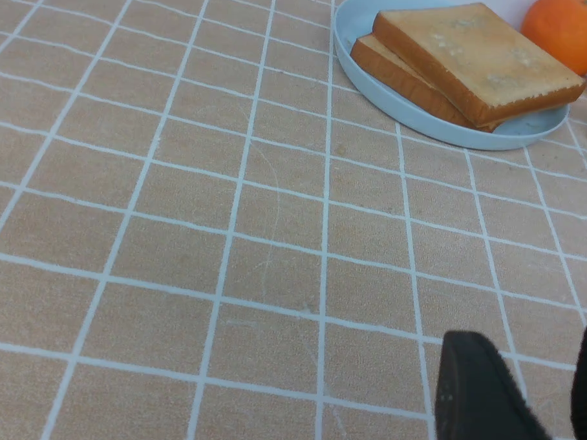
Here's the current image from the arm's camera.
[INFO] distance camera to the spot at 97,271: 10.2 inches
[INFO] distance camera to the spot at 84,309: 9.6 inches
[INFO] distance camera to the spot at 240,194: 12.6 inches
